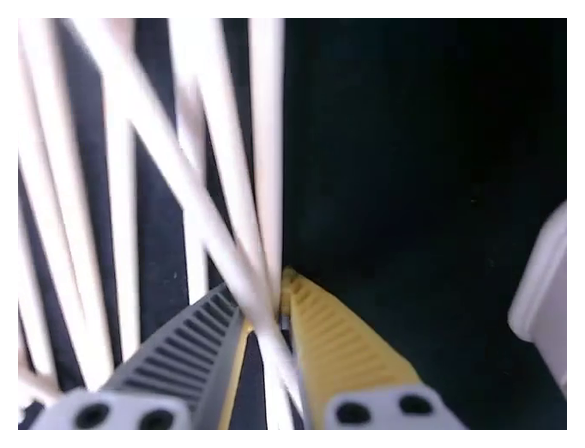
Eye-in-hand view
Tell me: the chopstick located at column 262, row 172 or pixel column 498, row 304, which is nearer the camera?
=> The chopstick located at column 262, row 172.
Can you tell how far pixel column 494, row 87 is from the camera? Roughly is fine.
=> 8 cm.
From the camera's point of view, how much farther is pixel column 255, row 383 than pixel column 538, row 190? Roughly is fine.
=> 5 cm.
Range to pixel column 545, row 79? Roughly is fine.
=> 8 cm.
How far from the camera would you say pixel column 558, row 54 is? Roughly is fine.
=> 8 cm.
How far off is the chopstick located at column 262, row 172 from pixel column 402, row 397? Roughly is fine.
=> 5 cm.
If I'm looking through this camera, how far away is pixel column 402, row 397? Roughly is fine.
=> 8 cm.
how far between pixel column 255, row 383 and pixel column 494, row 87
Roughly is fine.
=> 13 cm.
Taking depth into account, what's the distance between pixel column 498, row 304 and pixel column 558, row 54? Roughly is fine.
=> 8 cm.
